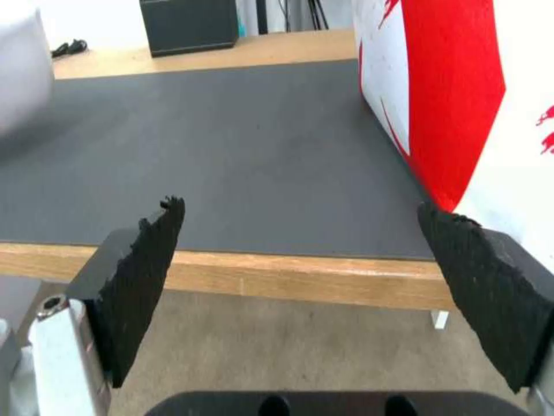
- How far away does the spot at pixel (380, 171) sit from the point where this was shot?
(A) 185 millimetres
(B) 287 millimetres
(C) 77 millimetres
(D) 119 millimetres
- (B) 287 millimetres
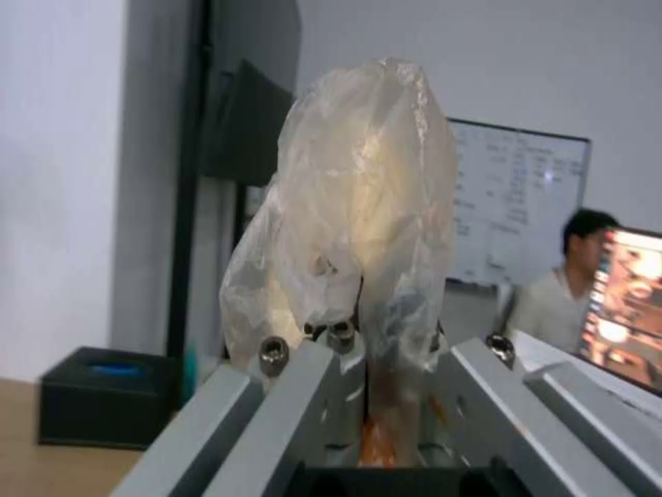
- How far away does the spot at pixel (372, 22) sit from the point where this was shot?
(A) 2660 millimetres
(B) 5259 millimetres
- (A) 2660 millimetres
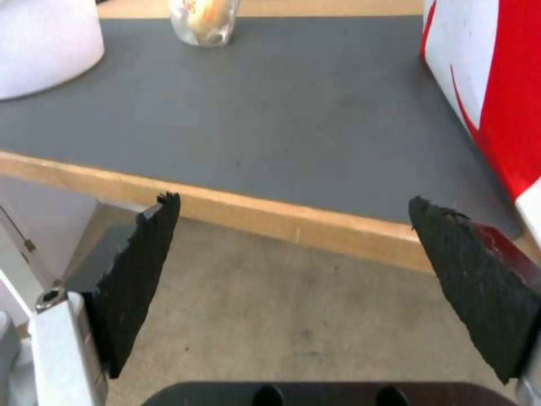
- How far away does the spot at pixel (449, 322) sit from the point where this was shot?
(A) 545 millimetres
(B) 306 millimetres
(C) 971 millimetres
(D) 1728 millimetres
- (C) 971 millimetres
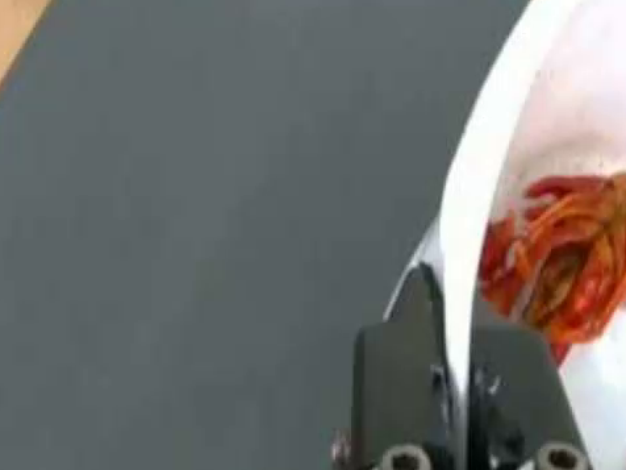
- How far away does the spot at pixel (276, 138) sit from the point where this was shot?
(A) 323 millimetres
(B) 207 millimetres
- (A) 323 millimetres
